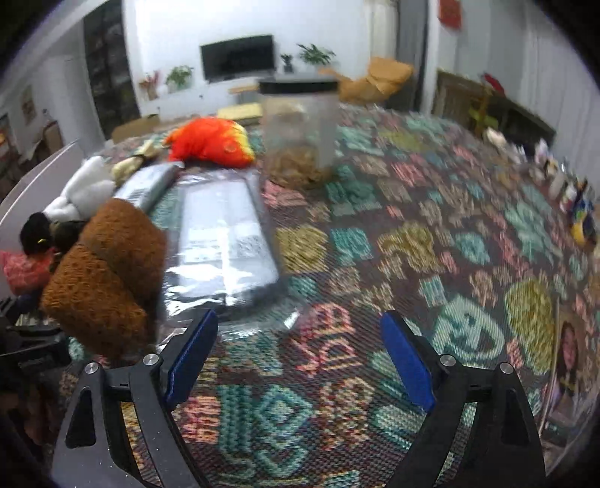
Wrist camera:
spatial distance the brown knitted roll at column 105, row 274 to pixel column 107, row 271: 0.2 centimetres
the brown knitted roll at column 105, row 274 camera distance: 11.0 centimetres
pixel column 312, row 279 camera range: 17.1 centimetres
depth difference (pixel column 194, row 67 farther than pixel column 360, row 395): 185.1 centimetres
